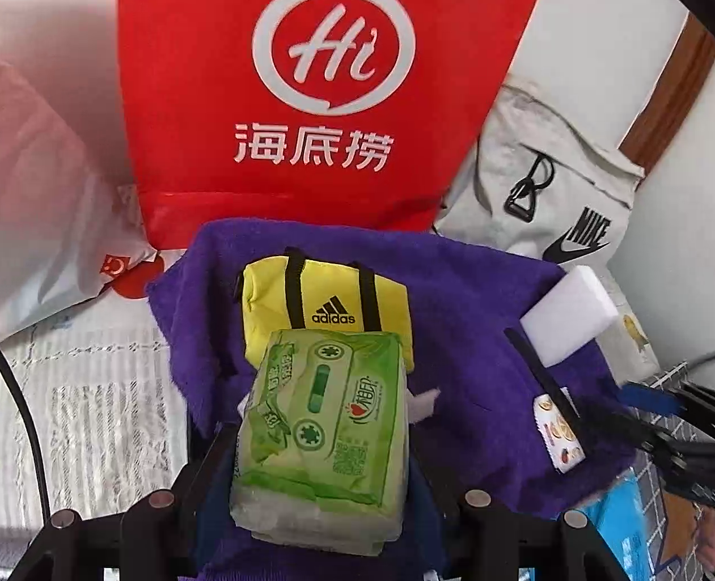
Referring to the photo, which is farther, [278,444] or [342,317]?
[342,317]

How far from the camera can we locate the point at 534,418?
0.229m

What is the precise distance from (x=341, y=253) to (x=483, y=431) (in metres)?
0.152

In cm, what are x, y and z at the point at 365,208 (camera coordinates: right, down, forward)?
(0.6, -6.0, 24.8)

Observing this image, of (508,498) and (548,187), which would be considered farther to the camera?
(548,187)

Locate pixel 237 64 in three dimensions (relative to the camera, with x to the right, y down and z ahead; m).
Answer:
(-0.056, -0.120, 0.146)

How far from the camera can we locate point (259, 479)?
3.35 inches

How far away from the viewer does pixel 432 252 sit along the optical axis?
10.51 inches

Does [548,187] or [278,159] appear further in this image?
[548,187]

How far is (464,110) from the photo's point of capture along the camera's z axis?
0.201m

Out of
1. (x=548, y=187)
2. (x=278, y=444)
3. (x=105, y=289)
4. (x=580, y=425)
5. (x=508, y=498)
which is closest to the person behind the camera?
(x=278, y=444)

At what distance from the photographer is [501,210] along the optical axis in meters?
0.280

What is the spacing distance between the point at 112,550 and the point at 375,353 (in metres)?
0.100

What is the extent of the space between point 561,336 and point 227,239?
0.875 ft

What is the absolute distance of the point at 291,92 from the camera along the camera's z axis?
0.547 ft

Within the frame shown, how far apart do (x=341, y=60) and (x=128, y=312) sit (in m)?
0.199

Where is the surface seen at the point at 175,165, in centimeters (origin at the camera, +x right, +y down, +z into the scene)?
(-10.7, -8.0, 18.3)

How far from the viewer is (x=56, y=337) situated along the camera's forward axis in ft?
0.530

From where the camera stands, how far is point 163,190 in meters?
0.195

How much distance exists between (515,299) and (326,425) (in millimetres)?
257

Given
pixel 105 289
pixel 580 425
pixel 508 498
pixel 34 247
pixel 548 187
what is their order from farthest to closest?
pixel 548 187
pixel 580 425
pixel 105 289
pixel 508 498
pixel 34 247

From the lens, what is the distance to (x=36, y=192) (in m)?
0.117

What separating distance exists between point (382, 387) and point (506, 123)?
0.846ft
